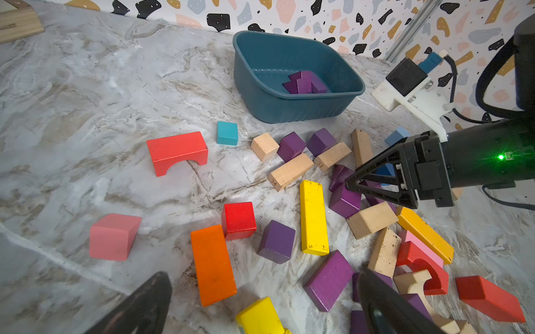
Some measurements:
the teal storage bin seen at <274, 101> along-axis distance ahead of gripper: 225 millimeters
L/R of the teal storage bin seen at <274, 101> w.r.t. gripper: right
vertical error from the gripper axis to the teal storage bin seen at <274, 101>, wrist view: up: 49 millimeters
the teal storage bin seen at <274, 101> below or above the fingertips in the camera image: above
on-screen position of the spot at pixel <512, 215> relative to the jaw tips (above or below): above
